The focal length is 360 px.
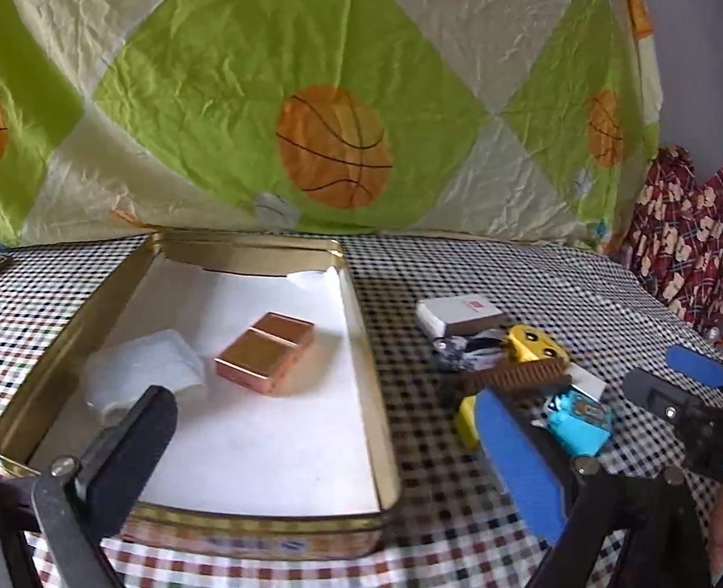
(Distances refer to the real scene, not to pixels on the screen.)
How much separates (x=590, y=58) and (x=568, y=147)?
193 mm

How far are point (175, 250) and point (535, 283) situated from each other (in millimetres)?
460

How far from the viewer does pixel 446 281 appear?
1.420 feet

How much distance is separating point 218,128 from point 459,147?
323 millimetres

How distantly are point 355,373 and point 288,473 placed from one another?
0.094m

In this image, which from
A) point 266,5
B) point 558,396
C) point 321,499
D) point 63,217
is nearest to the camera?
point 321,499

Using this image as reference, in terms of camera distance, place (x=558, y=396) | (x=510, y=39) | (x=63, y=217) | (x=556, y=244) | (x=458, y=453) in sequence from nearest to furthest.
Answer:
(x=458, y=453) → (x=558, y=396) → (x=63, y=217) → (x=510, y=39) → (x=556, y=244)

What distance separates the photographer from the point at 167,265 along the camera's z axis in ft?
1.086

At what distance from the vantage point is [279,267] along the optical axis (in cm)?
36.5

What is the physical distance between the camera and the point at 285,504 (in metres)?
0.155

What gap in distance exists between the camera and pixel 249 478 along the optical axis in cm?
16.4

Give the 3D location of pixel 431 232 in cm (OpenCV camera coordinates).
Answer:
(10.7, -9.2, 53.8)

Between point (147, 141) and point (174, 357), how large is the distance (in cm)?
30.2

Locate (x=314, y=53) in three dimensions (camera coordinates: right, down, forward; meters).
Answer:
(-0.048, -0.280, 0.350)

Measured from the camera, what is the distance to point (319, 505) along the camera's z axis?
0.518ft

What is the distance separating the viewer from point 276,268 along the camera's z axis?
365 millimetres

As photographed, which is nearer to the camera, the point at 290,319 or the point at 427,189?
the point at 290,319

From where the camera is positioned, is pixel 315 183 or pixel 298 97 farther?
pixel 315 183

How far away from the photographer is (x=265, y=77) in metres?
0.348

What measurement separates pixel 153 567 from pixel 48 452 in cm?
9.0

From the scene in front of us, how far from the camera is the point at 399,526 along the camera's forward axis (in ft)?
0.521

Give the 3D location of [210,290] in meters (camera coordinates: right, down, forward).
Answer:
(-0.143, -0.003, 0.321)
